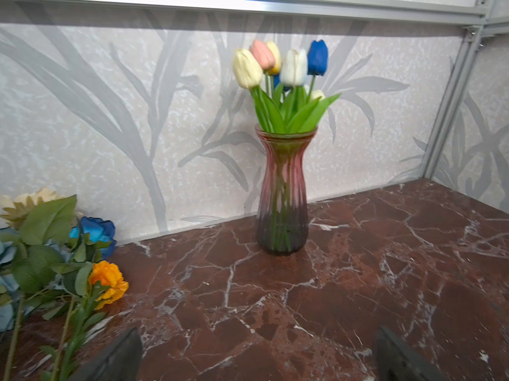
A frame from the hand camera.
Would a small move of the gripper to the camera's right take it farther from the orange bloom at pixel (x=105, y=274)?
yes
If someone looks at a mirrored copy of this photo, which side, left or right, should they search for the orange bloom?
right
